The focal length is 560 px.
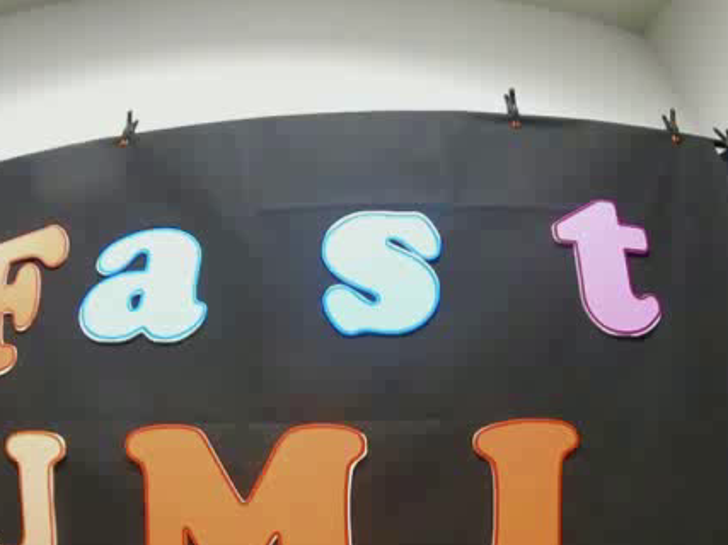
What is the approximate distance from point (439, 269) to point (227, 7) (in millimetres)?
1353

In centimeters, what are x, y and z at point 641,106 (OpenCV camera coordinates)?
(88.3, -67.9, 160.2)

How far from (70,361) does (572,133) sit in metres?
1.000

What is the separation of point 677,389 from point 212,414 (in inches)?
27.88

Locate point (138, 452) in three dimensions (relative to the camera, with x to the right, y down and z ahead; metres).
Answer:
(-0.320, 0.276, 0.700)

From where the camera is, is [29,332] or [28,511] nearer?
[28,511]

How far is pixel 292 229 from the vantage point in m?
0.883

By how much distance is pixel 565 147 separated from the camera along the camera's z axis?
0.992m

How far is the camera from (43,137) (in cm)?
121.0

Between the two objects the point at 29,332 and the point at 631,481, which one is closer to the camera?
the point at 631,481

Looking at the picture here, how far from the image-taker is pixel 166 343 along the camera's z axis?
78.8cm

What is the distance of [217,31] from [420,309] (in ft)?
4.136

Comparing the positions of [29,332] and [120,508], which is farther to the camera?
[29,332]

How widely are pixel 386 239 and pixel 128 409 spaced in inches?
19.13

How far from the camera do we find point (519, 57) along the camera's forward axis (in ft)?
5.297

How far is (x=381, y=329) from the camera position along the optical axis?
794 millimetres

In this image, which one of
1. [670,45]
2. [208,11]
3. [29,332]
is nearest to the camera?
[29,332]

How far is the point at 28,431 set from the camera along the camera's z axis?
28.40 inches

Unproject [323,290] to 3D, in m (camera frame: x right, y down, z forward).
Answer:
(-0.060, 0.029, 0.827)

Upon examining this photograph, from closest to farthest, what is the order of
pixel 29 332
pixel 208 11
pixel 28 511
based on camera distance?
1. pixel 28 511
2. pixel 29 332
3. pixel 208 11

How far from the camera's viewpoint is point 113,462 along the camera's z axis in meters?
0.700

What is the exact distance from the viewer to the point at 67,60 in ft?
4.581

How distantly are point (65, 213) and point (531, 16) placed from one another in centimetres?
170.0
